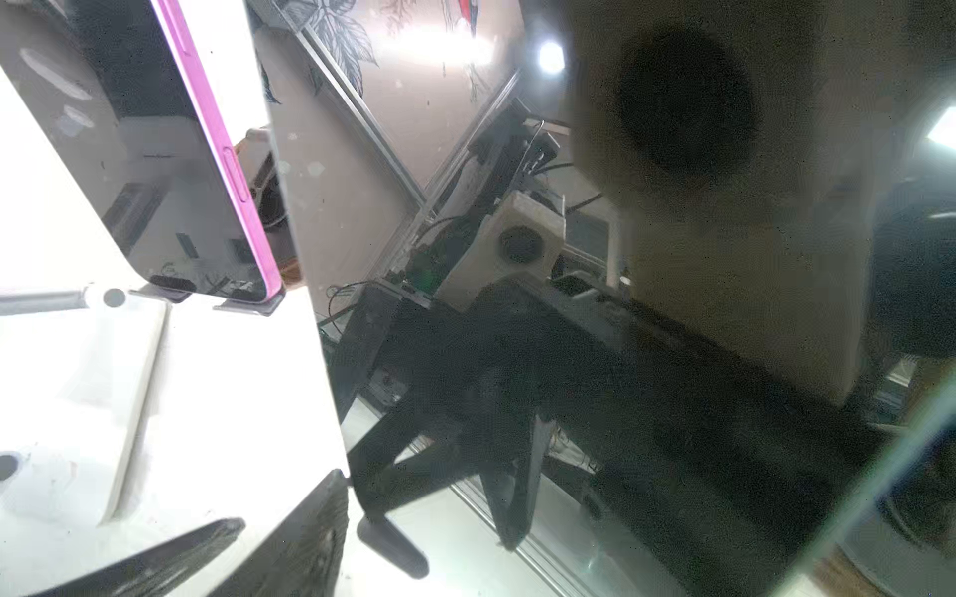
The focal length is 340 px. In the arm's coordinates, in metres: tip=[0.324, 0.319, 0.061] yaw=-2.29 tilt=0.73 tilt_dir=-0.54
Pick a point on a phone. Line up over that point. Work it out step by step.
Phone: pixel (101, 63)
Going straight down, the gripper lands at: (495, 452)
Error right in the image ≈ -0.107 m
Error up in the image ≈ 0.110 m
Image right, in the arm's axes = (cos(yaw), sin(yaw)) = (cos(-2.29), sin(-2.29)) = (-0.659, -0.752)
Image up, in the arm's axes = (-sin(yaw), cos(yaw)) = (0.752, -0.659)
Move = error right × image right + error up × image up = -0.107 × (-0.659, -0.752) + 0.110 × (0.752, -0.659) = (0.153, 0.008) m
New position = tip + move = (0.324, 0.319) + (0.153, 0.008) = (0.477, 0.327) m
Distance to move = √(0.153² + 0.008²) = 0.153 m
Lined up already (within 0.02 m)? 0.153 ≥ 0.02, so no
